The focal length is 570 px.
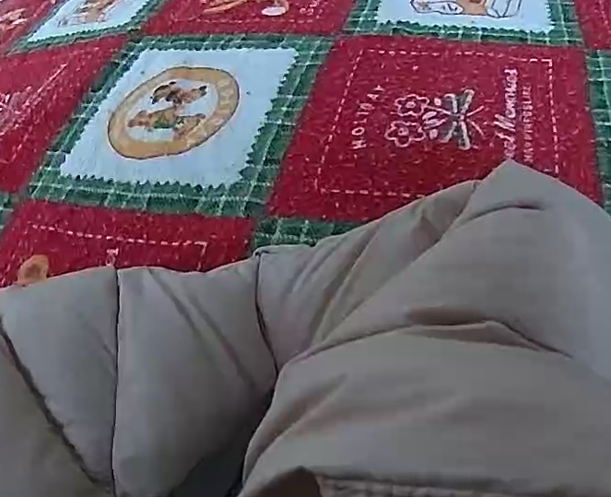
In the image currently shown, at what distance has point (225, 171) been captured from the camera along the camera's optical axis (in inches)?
6.83

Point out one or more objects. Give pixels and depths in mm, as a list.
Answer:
- bed [452, 2]: 221 mm

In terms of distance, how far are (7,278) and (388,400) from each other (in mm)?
140

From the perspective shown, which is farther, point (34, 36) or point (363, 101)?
point (34, 36)

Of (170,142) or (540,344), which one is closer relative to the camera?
(540,344)

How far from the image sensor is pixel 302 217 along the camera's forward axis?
0.515 ft

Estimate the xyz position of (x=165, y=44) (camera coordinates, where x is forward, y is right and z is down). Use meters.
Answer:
(0.231, -0.065, -0.086)

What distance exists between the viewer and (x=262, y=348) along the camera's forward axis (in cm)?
11.5

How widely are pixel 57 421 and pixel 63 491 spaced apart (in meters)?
0.014

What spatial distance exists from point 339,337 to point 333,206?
6.8 centimetres

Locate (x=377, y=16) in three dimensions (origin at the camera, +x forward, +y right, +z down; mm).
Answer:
(220, 26, -96)

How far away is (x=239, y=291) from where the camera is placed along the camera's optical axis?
12.1cm

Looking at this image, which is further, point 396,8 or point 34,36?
point 34,36

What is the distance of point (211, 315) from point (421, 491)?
0.063 meters

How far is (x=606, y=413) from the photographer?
0.228 ft

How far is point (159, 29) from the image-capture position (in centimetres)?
24.1

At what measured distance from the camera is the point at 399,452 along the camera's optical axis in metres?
0.069

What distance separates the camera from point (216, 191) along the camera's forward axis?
169 mm
